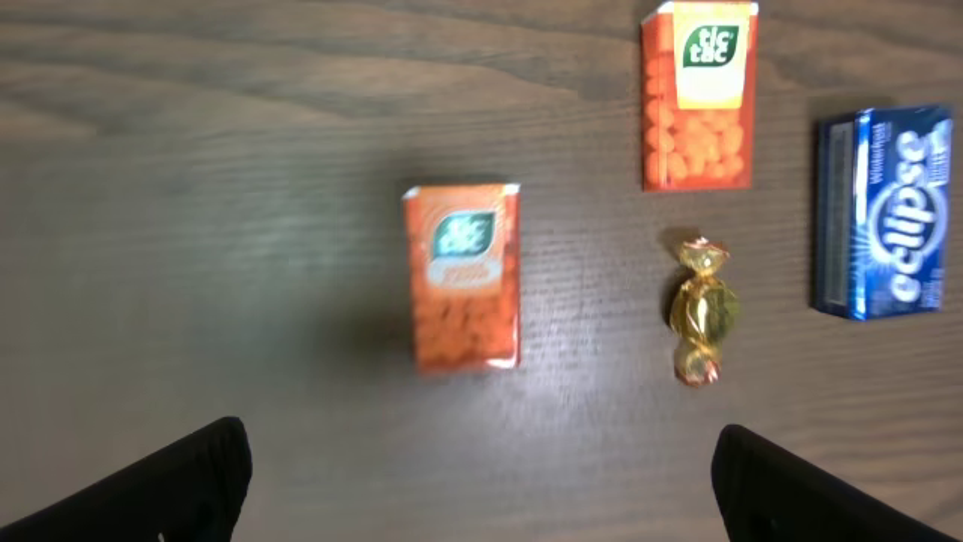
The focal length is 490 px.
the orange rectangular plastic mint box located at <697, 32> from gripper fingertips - 15.3 cm
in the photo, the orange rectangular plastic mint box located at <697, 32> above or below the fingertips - above
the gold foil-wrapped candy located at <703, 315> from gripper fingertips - 11.8 cm
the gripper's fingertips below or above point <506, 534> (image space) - above
